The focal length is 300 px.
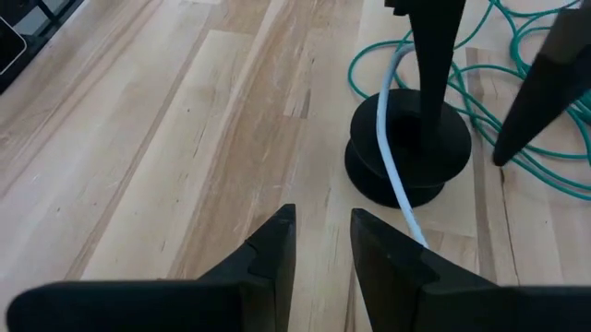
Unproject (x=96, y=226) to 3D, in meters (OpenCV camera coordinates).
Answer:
(-0.125, 0.037, 0.184)

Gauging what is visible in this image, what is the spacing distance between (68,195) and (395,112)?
0.700ft

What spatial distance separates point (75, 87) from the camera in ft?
0.787

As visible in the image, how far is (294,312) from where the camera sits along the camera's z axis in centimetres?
15.9

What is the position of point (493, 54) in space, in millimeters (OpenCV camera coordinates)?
(162, -93, 244)

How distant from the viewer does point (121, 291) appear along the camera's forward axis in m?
0.034

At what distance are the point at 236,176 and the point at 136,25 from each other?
192 millimetres

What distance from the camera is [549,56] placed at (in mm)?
125

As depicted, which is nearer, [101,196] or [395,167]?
[395,167]

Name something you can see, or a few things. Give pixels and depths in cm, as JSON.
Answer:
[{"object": "black spool", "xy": [405, 158], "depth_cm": 16.4}]

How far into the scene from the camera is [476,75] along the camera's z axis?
0.766ft

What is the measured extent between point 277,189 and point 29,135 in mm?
191

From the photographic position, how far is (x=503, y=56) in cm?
24.2

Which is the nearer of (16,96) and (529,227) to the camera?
(529,227)

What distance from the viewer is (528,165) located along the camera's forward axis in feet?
0.644

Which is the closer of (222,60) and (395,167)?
(395,167)

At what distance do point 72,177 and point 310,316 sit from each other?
0.180 meters

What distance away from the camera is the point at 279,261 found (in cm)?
6.5
